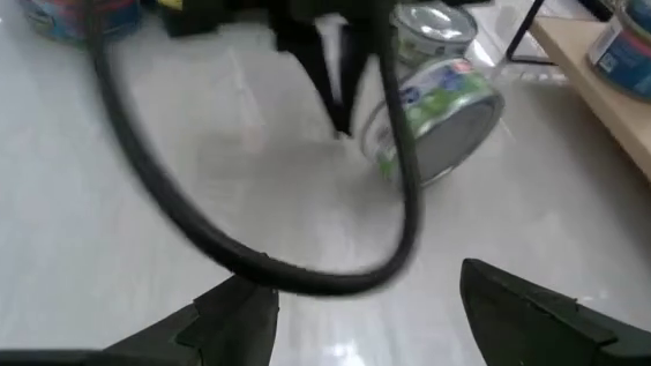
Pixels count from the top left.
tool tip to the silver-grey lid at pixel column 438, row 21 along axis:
28.2 cm.
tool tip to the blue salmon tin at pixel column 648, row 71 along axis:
20.5 cm.
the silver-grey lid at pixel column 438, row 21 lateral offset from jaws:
7.6 cm to the right.
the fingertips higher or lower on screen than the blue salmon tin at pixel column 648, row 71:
Lower.
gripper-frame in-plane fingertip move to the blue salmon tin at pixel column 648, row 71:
22.2 cm to the right, then 5.5 cm up.
